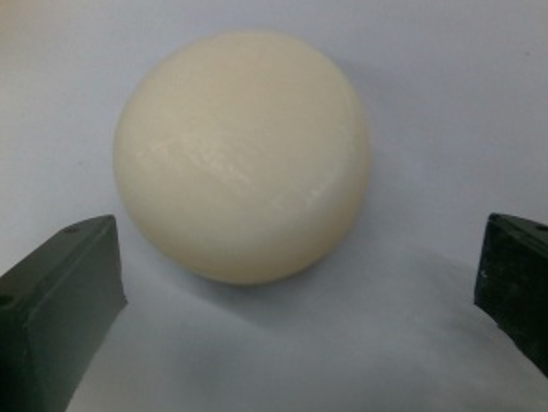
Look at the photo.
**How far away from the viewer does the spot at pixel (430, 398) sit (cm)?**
11.2 cm

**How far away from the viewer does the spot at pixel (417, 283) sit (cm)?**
12.0 cm

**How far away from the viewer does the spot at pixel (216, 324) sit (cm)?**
12.3 cm

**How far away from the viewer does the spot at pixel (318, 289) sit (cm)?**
12.3 cm

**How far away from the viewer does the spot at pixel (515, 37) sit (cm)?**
13.8 cm

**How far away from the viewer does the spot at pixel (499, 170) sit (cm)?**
12.6 cm

